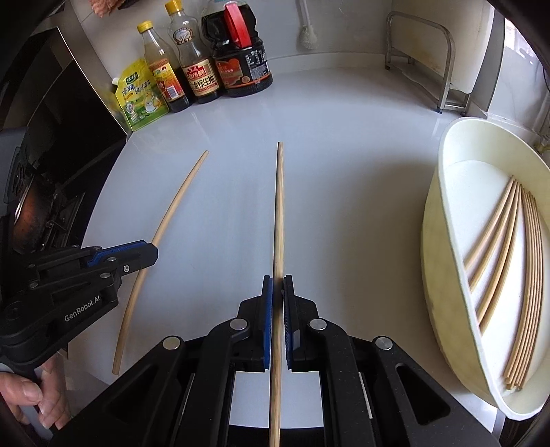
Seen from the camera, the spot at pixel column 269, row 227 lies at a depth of 0.202 m.
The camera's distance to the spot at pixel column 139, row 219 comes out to 0.249 m.
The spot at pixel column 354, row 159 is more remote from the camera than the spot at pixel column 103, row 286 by 0.139 m.
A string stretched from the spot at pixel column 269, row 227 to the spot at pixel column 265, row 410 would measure 0.167 m.
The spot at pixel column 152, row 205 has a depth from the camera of 0.255 m.
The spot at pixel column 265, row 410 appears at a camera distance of 0.127 m.
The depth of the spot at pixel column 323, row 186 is 0.212 m.
